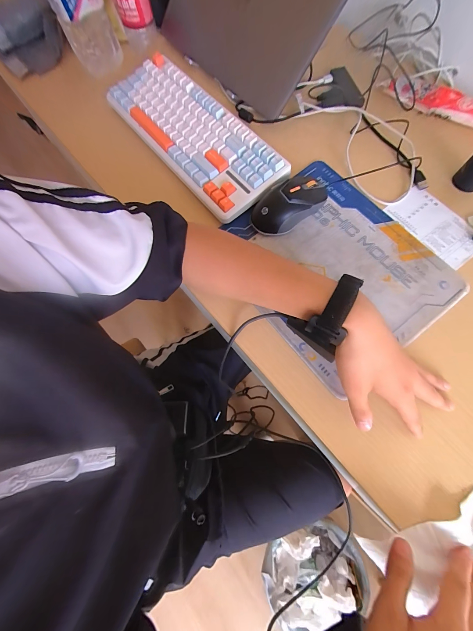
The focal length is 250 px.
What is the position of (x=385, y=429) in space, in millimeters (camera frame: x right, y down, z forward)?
(177, 135, 296)

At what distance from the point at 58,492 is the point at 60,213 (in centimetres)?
22.0

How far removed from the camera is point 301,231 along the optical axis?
0.382 metres

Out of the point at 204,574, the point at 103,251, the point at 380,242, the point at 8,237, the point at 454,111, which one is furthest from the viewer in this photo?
the point at 204,574

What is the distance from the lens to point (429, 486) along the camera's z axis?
276 mm

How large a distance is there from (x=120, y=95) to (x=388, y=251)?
540mm

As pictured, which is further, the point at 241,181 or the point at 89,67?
the point at 89,67

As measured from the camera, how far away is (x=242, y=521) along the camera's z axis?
0.420m

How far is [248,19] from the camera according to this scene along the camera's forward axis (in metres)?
0.449

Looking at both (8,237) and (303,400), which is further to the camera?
(303,400)

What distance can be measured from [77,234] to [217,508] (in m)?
0.452

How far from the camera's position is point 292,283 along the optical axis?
243mm

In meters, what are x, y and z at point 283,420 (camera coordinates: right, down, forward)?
(0.139, 0.312, 0.745)

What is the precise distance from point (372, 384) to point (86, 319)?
0.290 metres

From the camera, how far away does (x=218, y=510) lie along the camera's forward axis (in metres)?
0.416

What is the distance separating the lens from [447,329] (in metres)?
0.327

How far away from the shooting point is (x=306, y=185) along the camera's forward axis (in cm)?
35.9

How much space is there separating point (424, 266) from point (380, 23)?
1.664 ft

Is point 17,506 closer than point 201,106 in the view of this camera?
Yes

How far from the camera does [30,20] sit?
20.46 inches

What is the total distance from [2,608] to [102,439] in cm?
9.4

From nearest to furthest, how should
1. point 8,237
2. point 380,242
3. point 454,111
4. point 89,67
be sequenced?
point 8,237
point 380,242
point 454,111
point 89,67

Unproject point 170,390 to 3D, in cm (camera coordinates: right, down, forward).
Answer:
(-12.6, 14.3, 47.8)
